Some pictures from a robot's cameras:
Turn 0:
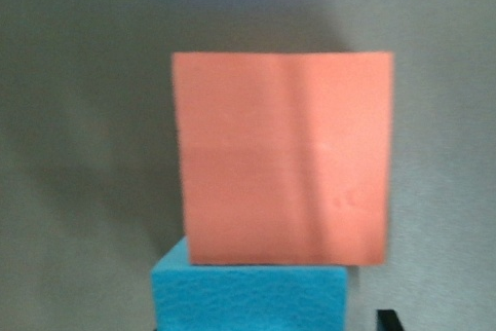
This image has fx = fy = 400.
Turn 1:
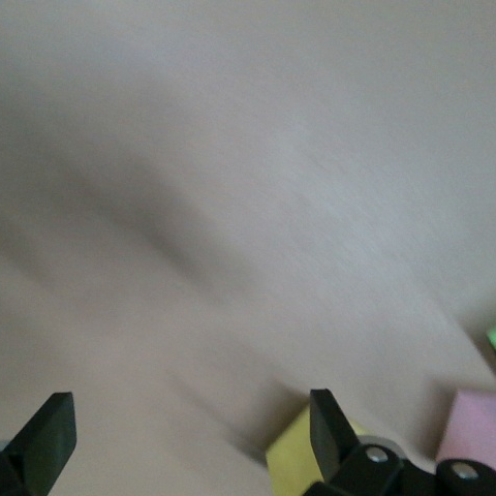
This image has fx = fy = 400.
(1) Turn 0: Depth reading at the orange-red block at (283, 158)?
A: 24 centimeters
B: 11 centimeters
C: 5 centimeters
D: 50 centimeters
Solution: B
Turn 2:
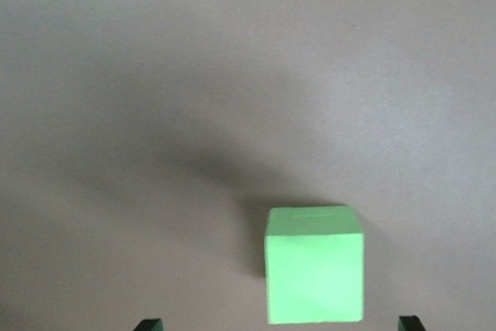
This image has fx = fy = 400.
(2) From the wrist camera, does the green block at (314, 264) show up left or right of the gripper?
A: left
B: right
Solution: B
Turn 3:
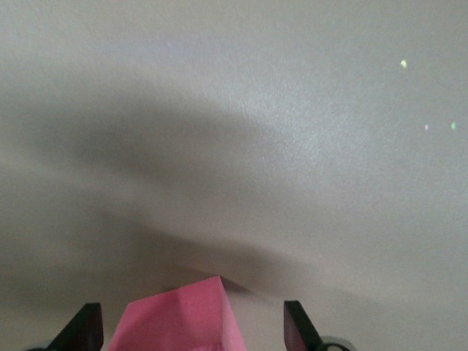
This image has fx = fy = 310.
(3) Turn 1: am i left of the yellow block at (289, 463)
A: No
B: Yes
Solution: B
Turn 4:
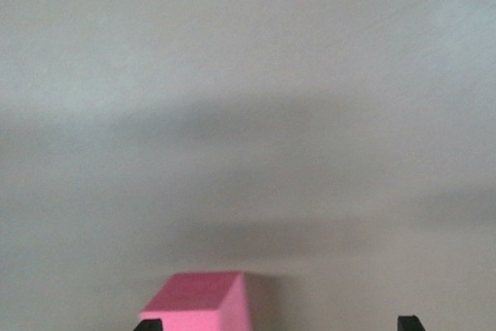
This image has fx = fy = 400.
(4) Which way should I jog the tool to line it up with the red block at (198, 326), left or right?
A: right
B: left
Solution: B
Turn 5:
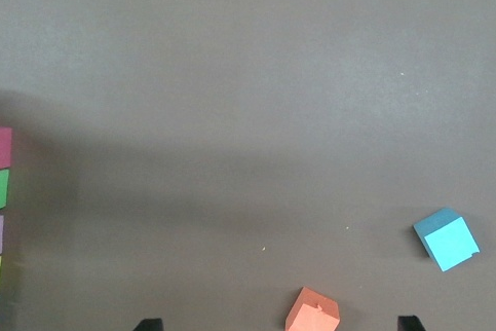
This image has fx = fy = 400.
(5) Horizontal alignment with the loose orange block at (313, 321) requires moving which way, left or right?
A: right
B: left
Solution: A
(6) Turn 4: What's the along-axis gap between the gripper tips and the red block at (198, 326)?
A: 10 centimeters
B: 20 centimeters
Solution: A
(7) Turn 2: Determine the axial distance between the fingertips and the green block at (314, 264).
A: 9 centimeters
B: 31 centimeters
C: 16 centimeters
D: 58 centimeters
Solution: A
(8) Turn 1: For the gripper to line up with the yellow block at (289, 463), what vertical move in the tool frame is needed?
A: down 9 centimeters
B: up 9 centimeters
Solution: A
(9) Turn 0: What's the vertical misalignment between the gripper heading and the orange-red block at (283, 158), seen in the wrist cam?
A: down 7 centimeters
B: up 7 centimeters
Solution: B
